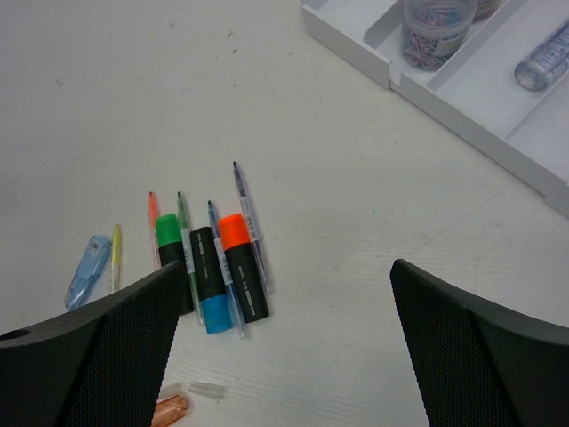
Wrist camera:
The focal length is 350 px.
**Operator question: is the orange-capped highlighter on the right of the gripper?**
no

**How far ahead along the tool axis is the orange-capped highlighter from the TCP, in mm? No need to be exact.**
112 mm

